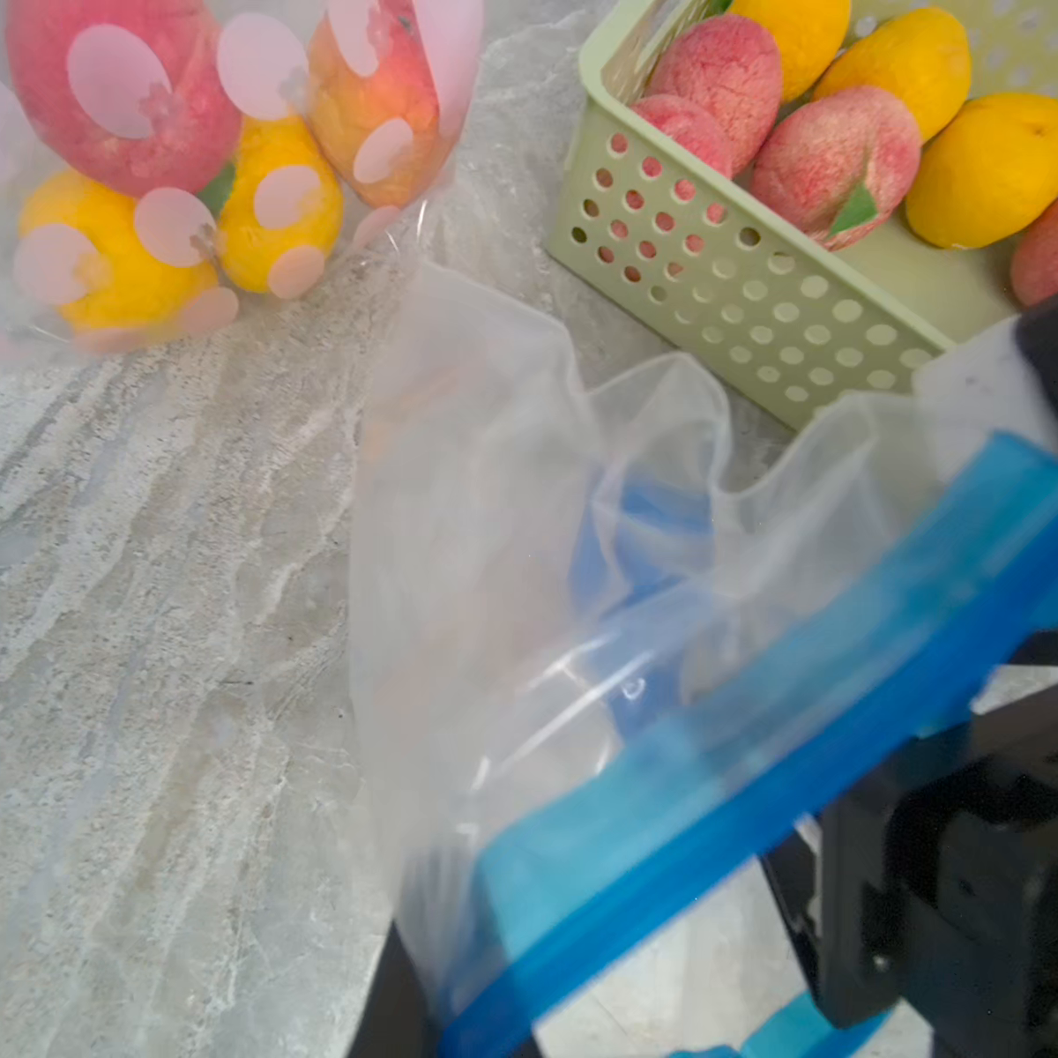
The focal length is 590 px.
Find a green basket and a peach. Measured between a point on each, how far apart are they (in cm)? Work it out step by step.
Green basket: pixel (807, 324), depth ≈ 23.7 cm
Peach: pixel (842, 156), depth ≈ 25.8 cm
Difference in the image plane ≈ 8.1 cm
Depth difference = 25.8 − 23.7 = 2.1 cm
Distance = √(difference in the image plane² + depth difference²) = √(8.1² + 2.1²) = 8.4 cm
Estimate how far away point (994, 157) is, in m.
0.282
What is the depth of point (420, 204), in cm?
28.7
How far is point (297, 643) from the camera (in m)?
0.229
